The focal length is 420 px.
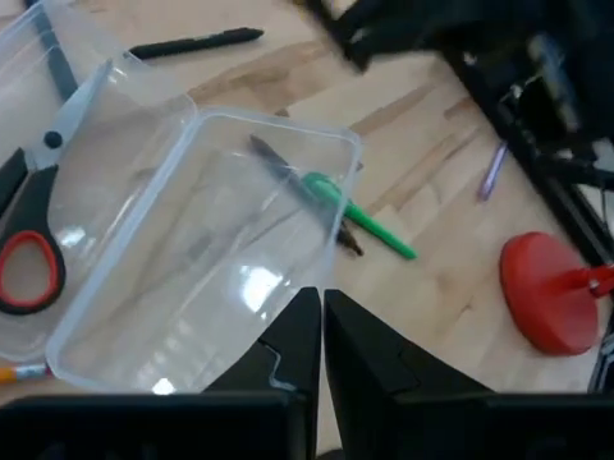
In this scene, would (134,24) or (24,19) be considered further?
(134,24)

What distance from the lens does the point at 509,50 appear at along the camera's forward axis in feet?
0.649

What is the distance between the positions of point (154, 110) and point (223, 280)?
0.474 ft

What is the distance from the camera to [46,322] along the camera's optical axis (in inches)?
9.06

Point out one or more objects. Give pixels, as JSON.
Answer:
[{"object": "clear box", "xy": [206, 261]}]

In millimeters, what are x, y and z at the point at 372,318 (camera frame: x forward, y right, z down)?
(87, 14, 19)

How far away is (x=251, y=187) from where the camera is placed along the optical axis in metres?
0.343

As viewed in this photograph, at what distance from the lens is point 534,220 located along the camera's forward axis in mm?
584

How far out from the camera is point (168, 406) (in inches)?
1.34

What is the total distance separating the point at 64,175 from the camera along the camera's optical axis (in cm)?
26.4

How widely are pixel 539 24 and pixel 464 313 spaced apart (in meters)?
0.307

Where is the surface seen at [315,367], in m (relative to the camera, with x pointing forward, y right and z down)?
(0.067, 0.001, 0.022)

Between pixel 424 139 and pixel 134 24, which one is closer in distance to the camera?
pixel 134 24

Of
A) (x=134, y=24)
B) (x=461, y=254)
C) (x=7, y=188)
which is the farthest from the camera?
(x=461, y=254)

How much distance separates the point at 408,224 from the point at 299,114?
6.21 inches

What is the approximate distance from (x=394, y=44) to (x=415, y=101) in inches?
13.79

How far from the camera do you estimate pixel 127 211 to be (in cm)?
27.9

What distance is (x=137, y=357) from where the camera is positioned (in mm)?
251
